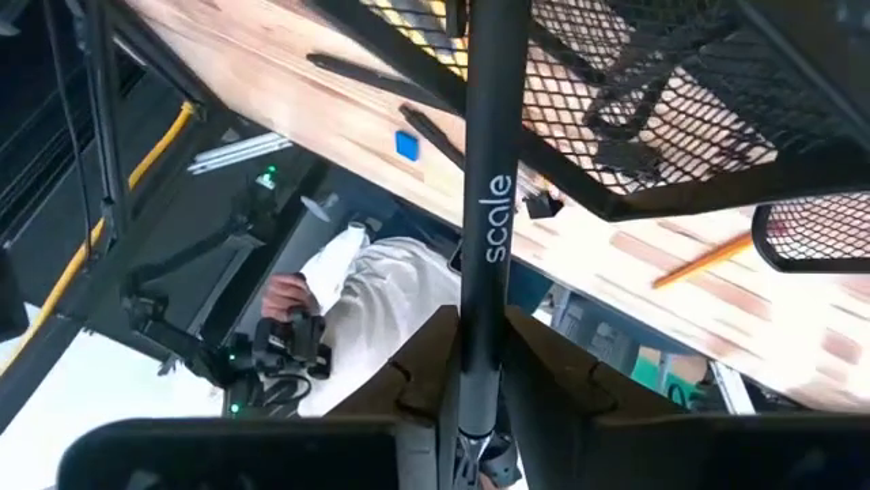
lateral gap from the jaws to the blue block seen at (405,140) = left by 4.4 centimetres
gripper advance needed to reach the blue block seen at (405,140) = 30.4 centimetres
